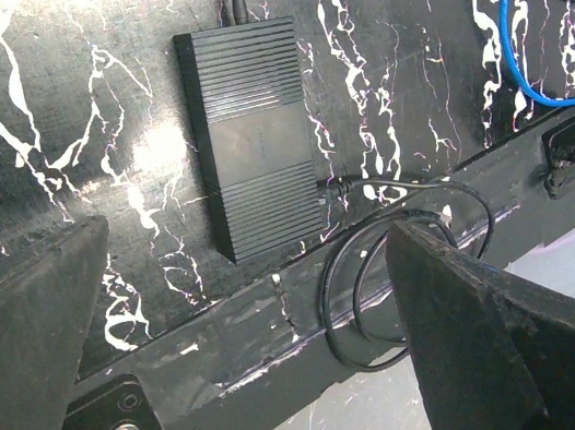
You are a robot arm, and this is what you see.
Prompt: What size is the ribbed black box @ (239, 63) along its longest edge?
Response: 13.5 centimeters.

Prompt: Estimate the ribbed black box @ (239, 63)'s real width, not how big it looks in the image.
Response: 6.9 centimeters.

